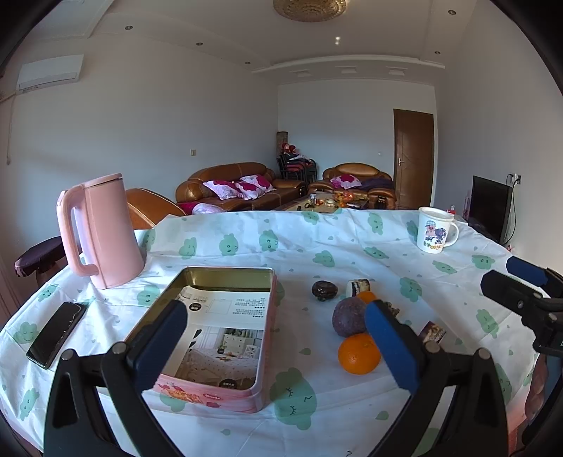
The surface at x=225, y=118 — depth?
a) 3.13 meters
b) 1.80 meters
-> a) 3.13 meters
Between the surface at x=374, y=124 and the surface at x=158, y=328, what's the distance?
a) 23.17 meters
b) 4.80 meters
c) 50.93 meters
d) 10.54 meters
-> b) 4.80 meters
how far away is the surface at x=373, y=78 from the camera in this shot
a) 11.59 meters
b) 1.69 meters
c) 6.10 meters
d) 3.21 meters
-> d) 3.21 meters
